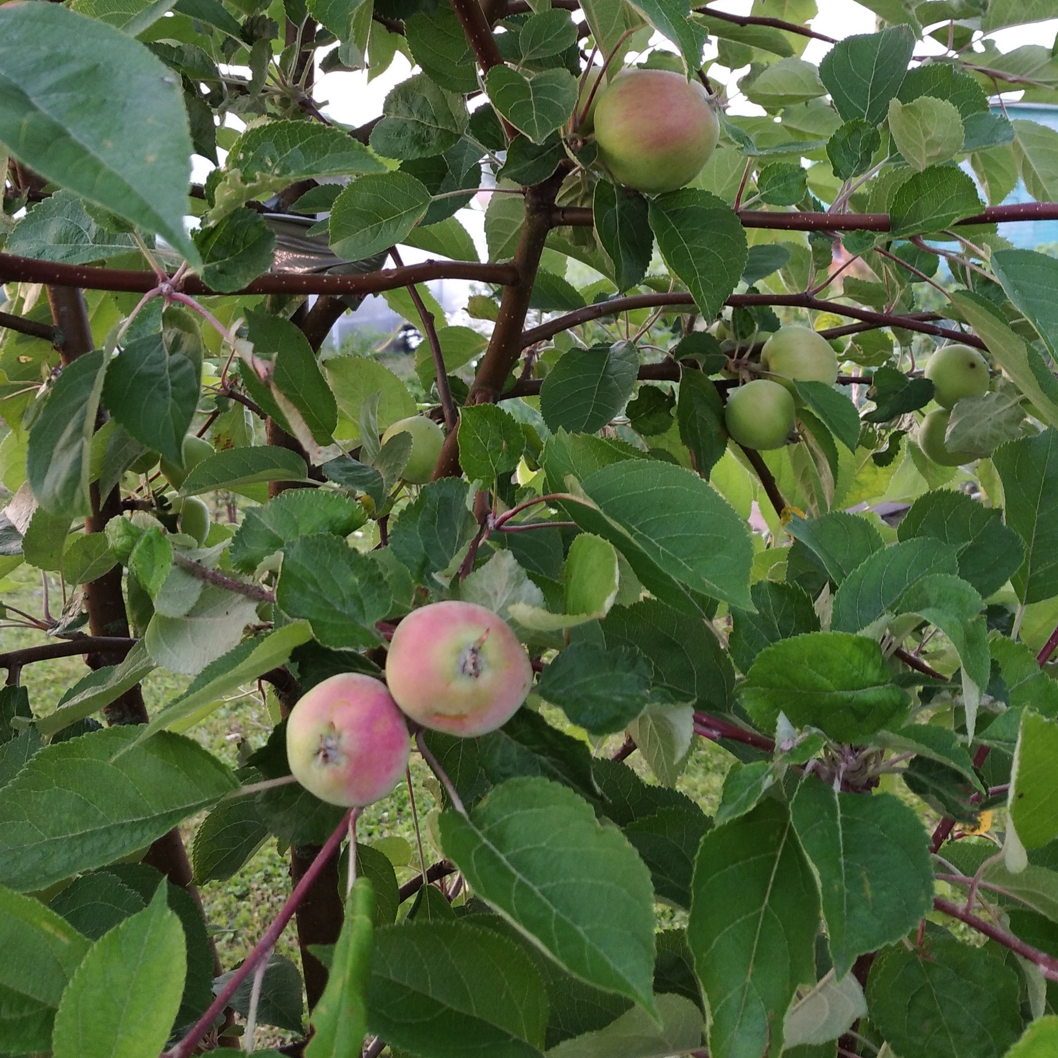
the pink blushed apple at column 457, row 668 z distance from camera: 55.2cm
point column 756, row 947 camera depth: 54.7cm
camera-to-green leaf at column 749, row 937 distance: 54.8cm
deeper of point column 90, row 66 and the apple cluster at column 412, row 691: The apple cluster at column 412, row 691
